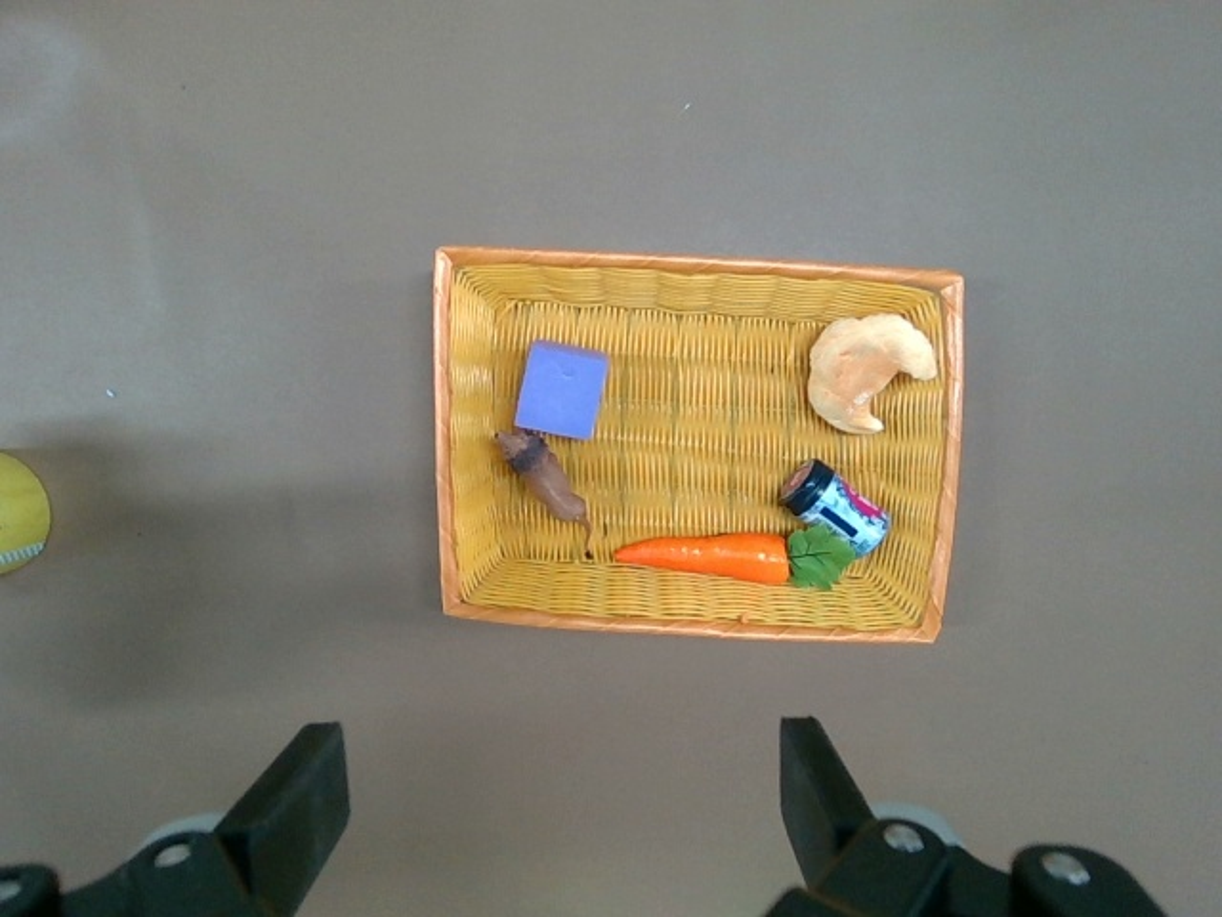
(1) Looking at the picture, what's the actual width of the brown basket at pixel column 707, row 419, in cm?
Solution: 39.4cm or so.
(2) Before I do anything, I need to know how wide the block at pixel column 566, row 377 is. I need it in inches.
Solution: About 2.3in.
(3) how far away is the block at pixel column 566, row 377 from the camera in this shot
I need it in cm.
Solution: Depth: 55.4cm.
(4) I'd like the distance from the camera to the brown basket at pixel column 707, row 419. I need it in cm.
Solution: Depth: 61.6cm.
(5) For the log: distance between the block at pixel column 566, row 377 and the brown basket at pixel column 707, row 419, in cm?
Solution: The distance is about 13.2cm.
